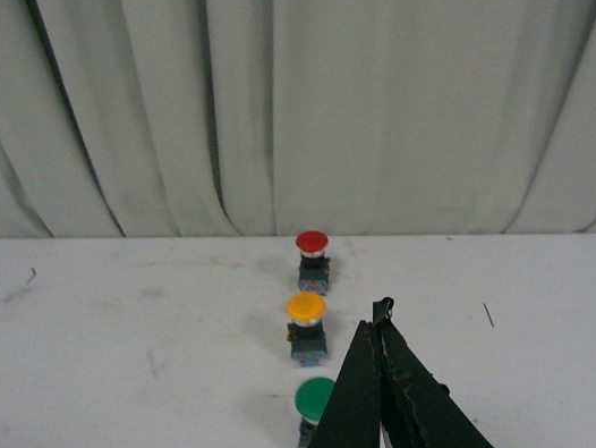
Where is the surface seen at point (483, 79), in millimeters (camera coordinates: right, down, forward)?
(206, -160, 492)

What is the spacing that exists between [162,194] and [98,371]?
0.807ft

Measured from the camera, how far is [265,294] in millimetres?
566

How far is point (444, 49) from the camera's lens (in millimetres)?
475

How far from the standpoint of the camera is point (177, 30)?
47.8 centimetres

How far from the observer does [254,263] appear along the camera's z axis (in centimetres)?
61.8

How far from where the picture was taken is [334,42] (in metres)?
0.480

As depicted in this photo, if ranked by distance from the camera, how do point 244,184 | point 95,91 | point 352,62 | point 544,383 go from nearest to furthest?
point 544,383 < point 352,62 < point 95,91 < point 244,184

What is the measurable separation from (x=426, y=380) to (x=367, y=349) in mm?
13

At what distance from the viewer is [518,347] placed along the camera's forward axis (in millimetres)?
469

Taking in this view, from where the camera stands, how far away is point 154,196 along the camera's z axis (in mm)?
630

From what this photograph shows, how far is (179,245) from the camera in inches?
26.20

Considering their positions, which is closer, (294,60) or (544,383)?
(544,383)

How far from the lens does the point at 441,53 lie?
1.570 ft

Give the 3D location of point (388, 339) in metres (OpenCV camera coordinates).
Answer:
(0.018, 0.023, 0.089)

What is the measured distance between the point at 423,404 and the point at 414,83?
0.481 m

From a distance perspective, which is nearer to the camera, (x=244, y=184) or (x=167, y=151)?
(x=167, y=151)

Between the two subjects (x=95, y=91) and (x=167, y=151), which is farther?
(x=167, y=151)

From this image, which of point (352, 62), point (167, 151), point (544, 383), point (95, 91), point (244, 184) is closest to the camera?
point (544, 383)

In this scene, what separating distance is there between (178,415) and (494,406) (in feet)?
0.977

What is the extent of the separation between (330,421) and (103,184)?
2.000 feet

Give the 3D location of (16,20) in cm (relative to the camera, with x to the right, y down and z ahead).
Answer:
(-30.2, -21.8, 49.7)

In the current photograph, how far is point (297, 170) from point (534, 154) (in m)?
0.299
